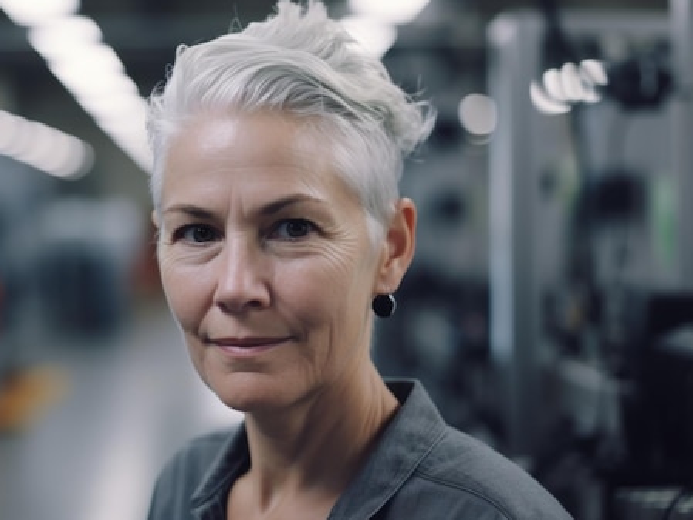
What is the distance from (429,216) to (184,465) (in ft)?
17.4

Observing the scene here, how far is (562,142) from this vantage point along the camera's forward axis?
4465 millimetres

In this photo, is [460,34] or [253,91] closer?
[253,91]

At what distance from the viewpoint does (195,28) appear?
7.17m

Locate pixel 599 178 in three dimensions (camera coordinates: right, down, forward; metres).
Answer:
(1.03, -0.33, 3.73)

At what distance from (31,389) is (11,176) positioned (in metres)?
3.63

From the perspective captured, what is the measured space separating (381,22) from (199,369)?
17.5 ft

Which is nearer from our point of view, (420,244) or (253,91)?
(253,91)

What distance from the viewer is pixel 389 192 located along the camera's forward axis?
106 centimetres

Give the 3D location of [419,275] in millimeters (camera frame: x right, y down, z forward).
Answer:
(544, 116, 6782)

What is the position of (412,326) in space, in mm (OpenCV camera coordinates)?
(493, 495, 6721)

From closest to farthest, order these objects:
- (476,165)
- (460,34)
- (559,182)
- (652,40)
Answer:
1. (652,40)
2. (559,182)
3. (460,34)
4. (476,165)

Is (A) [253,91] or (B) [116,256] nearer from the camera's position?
(A) [253,91]

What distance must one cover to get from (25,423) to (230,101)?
20.9 feet

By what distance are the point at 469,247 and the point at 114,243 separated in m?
9.04

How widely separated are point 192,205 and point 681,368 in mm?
1194

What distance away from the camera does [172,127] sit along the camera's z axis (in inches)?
40.0

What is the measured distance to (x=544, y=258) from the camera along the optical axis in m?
3.96

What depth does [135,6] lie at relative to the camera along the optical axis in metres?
10.5

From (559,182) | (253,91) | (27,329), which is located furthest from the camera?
(27,329)

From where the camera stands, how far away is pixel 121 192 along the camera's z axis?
18.5 m

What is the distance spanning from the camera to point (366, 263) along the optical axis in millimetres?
1025

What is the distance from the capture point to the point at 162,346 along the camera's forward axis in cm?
1121
